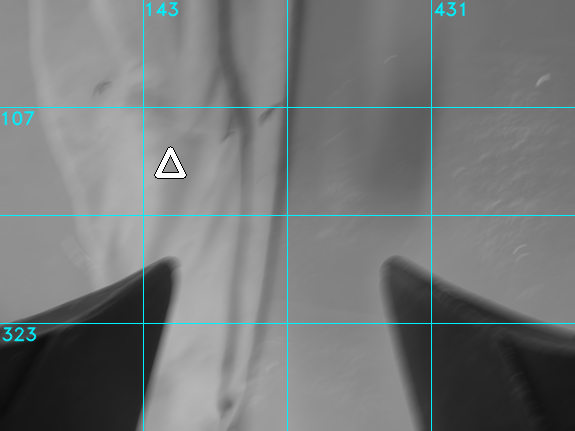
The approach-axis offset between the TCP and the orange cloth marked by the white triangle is 83 mm.
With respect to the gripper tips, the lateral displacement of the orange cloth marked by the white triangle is 67 mm to the left.
